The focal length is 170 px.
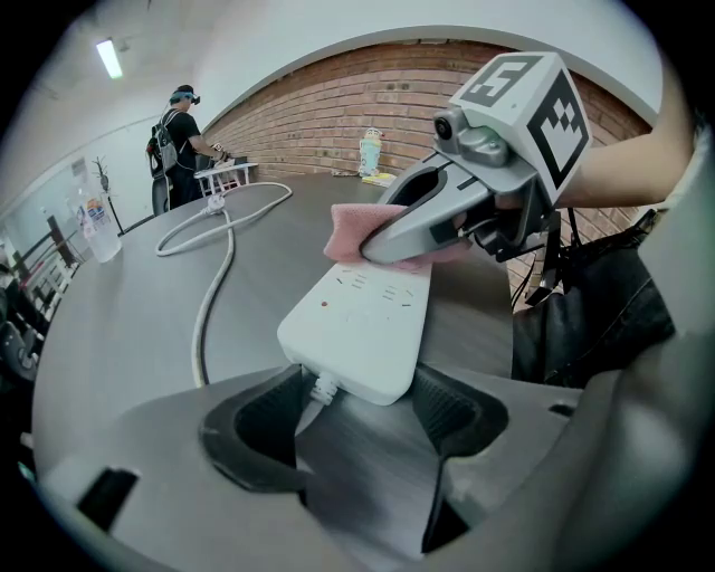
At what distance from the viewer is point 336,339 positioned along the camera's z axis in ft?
0.308

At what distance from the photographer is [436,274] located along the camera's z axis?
7.91 inches

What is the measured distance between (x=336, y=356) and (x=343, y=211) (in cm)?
9.4

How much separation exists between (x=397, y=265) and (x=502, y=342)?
0.429ft

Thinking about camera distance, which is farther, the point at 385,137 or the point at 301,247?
the point at 385,137

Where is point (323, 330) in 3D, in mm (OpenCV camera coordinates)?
(-21, 27, 97)

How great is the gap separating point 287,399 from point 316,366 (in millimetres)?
30

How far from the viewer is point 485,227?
4.86 inches

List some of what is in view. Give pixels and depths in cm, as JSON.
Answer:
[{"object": "cloth", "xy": [352, 228], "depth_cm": 12.5}]

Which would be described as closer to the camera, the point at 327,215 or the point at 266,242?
the point at 266,242

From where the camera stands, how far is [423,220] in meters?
0.103

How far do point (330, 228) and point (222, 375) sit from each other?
239 mm

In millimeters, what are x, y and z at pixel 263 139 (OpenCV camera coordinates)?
(-856, -1317, 1121)

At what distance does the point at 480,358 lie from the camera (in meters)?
0.119

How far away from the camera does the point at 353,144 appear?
75.6cm

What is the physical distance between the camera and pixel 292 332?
0.308 ft

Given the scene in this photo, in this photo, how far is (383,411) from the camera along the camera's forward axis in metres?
0.090

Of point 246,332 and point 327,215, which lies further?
point 327,215
